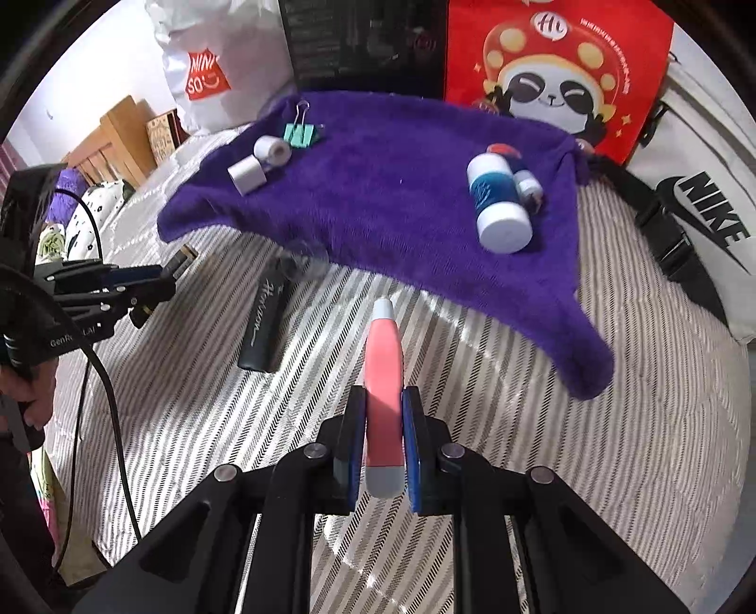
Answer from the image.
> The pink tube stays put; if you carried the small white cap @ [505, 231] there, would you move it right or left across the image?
left
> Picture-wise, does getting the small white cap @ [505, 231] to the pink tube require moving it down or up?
down
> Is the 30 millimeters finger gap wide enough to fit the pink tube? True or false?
true
